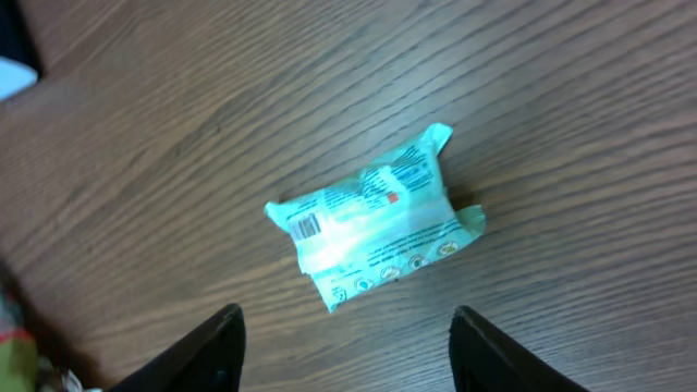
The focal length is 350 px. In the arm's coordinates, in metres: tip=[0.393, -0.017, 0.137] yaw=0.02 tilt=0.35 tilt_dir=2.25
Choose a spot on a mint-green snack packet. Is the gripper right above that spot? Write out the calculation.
Mint-green snack packet: at (374, 227)
Spot straight below the gripper: (388, 226)
Error right in the image ≈ -0.008 m
Error up in the image ≈ -0.001 m
Image right, in the arm's axes = (cos(yaw), sin(yaw)) = (cos(0.02), sin(0.02)) = (1.000, 0.020)
Image up, in the arm's axes = (-sin(yaw), cos(yaw)) = (-0.020, 1.000)
Move = error right * image right + error up * image up = -0.008 * (1.000, 0.020) + (-0.001) * (-0.020, 1.000) = (-0.008, -0.001) m
New position = tip + move = (0.393, -0.017) + (-0.008, -0.001) = (0.385, -0.018) m
Length of the move = sqrt((-0.008)^2 + (-0.001)^2) = 0.008 m
Lined up (within 0.02 m)? 0.008 < 0.02, so yes
